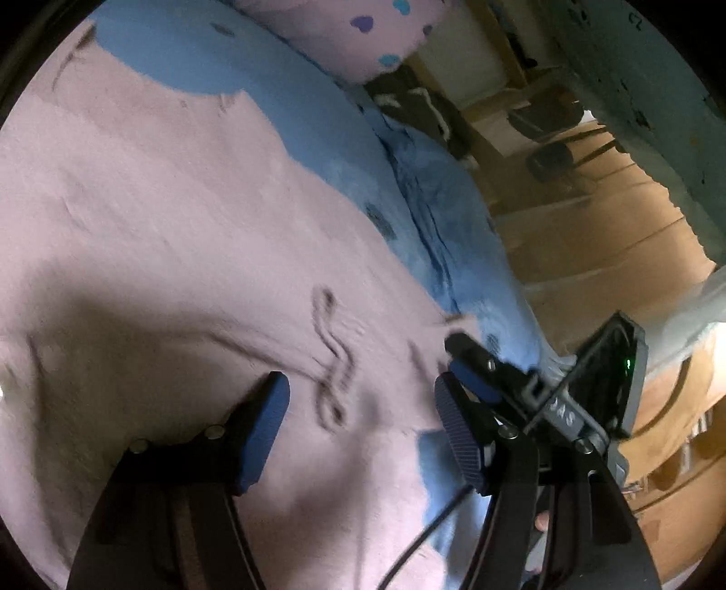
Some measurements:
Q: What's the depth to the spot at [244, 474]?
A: Estimated at 64mm.
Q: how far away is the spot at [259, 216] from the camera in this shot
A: Somewhere near 137mm.
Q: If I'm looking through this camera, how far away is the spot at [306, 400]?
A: It's about 122mm away.
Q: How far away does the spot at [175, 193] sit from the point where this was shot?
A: Approximately 99mm.
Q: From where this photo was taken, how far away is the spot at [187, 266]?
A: It's 96mm away.
